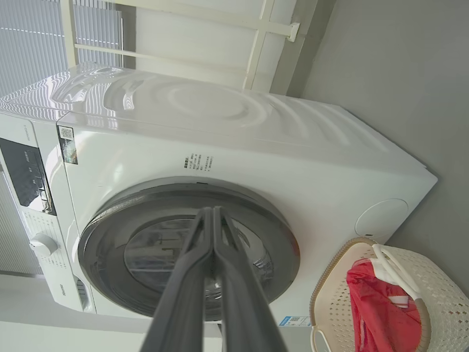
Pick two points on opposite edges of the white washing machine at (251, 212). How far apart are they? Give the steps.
Actual span ≈ 79.2 cm
Edge pixels: (5, 174), (391, 234)
Span in pixels = sqrt((391 - 5)^2 + (234 - 174)^2) = 391 px
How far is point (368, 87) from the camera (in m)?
0.671
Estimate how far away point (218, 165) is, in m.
0.414
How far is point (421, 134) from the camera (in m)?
0.494
